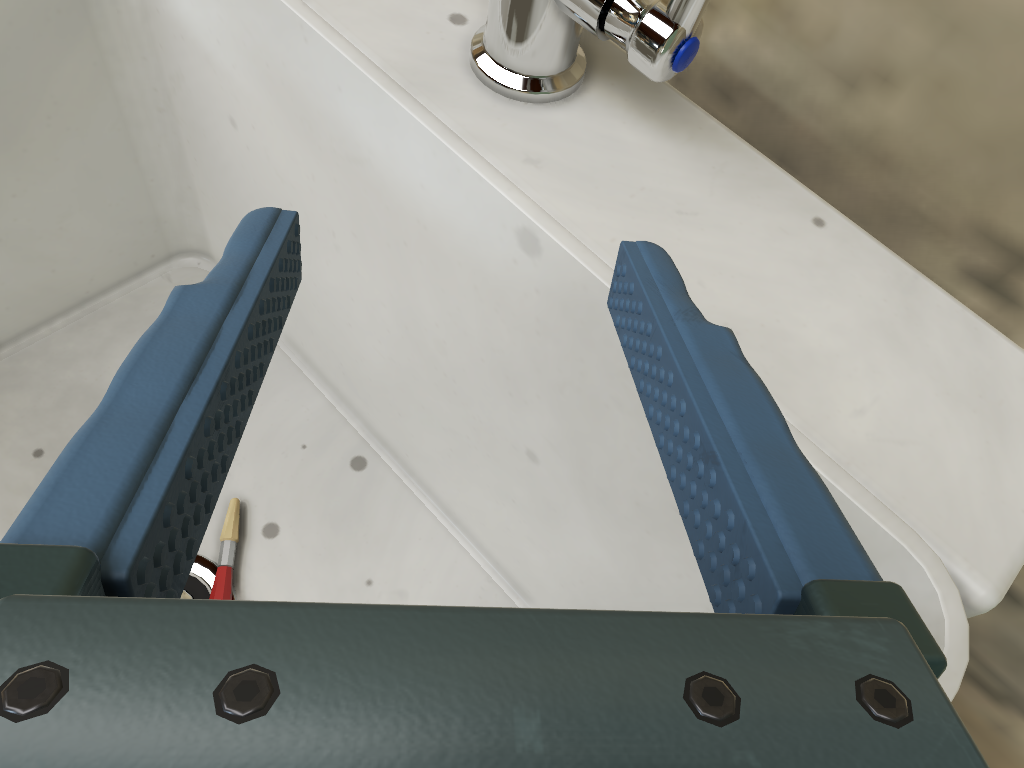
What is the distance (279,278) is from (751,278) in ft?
0.674

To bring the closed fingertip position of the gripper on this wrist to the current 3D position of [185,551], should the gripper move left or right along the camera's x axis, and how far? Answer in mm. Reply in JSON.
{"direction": "left", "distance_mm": 30}

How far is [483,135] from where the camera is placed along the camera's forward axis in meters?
0.305

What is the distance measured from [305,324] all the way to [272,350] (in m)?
0.424

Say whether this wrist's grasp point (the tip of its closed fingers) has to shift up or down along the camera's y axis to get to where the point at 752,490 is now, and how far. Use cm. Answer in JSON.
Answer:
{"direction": "down", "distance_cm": 4.3}

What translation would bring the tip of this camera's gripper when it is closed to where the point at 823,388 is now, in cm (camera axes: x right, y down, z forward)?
(12.6, 3.0, 10.0)

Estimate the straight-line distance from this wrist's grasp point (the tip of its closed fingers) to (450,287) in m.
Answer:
0.197

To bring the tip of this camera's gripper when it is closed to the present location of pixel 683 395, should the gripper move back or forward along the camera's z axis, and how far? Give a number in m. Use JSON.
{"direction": "back", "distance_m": 0.047}

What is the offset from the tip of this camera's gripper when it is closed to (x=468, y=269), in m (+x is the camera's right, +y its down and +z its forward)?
(-0.009, -0.025, 0.174)

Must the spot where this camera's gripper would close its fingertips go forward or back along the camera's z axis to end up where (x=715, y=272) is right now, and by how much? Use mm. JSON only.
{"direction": "forward", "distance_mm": 120}

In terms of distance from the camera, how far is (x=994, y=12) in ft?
0.891

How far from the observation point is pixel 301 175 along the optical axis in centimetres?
41.2

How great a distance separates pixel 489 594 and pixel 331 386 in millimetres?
205

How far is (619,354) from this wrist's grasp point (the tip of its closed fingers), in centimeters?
14.0

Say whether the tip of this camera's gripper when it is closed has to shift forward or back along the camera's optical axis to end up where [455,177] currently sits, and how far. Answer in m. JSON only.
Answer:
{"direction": "forward", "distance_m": 0.142}

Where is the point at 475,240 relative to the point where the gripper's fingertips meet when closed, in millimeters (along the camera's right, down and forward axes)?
(-5, -35, 157)

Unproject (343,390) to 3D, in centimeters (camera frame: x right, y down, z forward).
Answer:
(-13.1, 0.5, 56.2)

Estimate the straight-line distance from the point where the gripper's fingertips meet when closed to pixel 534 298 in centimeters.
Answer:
15.0

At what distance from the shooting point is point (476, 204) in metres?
0.307

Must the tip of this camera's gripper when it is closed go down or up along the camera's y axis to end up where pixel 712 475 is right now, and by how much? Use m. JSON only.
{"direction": "down", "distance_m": 0.042}
